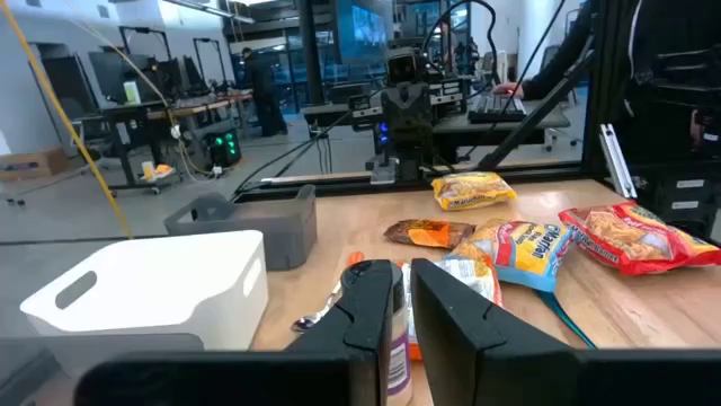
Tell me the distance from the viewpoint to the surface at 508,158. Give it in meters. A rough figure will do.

0.80 meters

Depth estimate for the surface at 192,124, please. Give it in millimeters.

4566 millimeters

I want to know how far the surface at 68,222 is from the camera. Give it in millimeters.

3374 millimeters

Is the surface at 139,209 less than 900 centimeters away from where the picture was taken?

Yes

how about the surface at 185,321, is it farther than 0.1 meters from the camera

Yes

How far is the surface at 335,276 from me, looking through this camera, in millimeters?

466 millimeters

